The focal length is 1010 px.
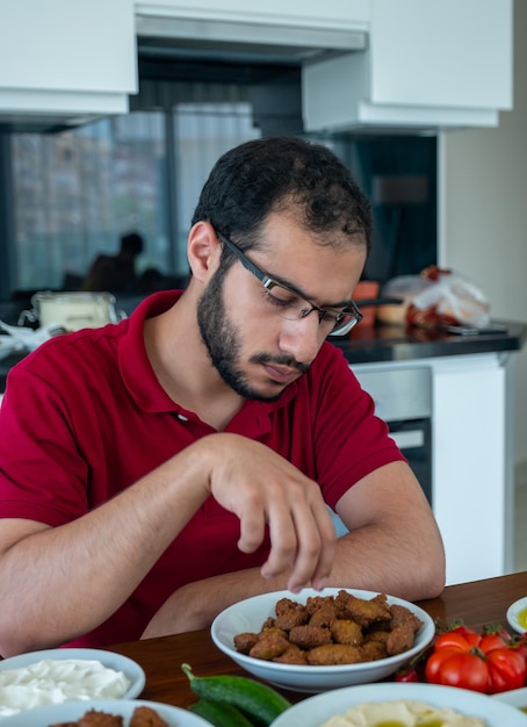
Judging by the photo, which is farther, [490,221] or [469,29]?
[490,221]

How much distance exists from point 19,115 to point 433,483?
5.29ft

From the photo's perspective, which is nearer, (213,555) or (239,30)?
(213,555)

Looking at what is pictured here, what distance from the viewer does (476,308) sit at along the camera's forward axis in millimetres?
3311

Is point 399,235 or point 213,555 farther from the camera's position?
point 399,235

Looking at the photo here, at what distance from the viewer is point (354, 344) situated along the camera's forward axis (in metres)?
2.92

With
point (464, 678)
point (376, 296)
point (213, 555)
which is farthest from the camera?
point (376, 296)

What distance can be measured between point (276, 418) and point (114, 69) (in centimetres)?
144

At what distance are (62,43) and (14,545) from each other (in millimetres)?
1789

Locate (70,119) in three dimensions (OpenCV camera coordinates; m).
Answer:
(-0.57, -0.72, 2.98)

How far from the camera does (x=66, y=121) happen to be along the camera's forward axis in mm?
3021

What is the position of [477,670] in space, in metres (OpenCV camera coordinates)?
(0.21, 0.30, 1.00)

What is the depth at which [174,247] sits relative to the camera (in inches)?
130

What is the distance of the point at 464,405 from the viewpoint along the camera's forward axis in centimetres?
308

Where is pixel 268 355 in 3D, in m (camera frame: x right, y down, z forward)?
(0.01, -0.01, 1.41)

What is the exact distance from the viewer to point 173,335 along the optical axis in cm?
158

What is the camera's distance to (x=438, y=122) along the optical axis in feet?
10.8

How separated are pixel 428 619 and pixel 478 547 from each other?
6.94 feet

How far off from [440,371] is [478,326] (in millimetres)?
344

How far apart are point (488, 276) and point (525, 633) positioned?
3.82m

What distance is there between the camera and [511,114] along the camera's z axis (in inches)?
200

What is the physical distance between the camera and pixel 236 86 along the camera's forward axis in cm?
337

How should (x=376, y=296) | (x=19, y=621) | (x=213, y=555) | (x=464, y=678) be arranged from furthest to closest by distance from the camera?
(x=376, y=296), (x=213, y=555), (x=19, y=621), (x=464, y=678)
